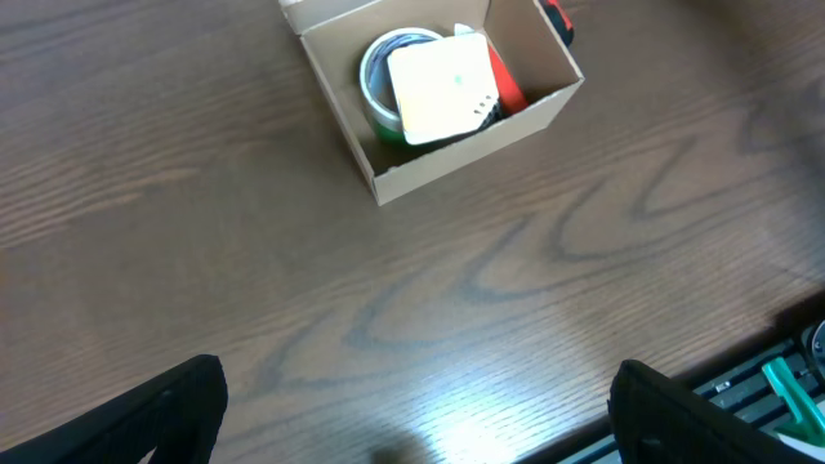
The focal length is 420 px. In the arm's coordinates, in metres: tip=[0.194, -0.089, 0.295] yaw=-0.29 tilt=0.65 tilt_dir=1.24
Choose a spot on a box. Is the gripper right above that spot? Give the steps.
Box: pixel (337, 25)
Where the gripper would land: (404, 329)
Error right in the image: about -0.060 m
Error up in the image: about 0.249 m
Image right, in the arm's axes = (cos(yaw), sin(yaw)) = (cos(-0.29), sin(-0.29)) = (0.958, -0.286)
Image up, in the arm's axes = (-sin(yaw), cos(yaw)) = (0.286, 0.958)
Move = error right * image right + error up * image up = -0.060 * (0.958, -0.286) + 0.249 * (0.286, 0.958) = (0.014, 0.256) m
Goal = tip + move = (0.194, -0.089) + (0.014, 0.256) = (0.208, 0.167) m
Length of the move = sqrt(0.014^2 + 0.256^2) = 0.256 m
Lined up (within 0.02 m)? 0.256 >= 0.02, so no
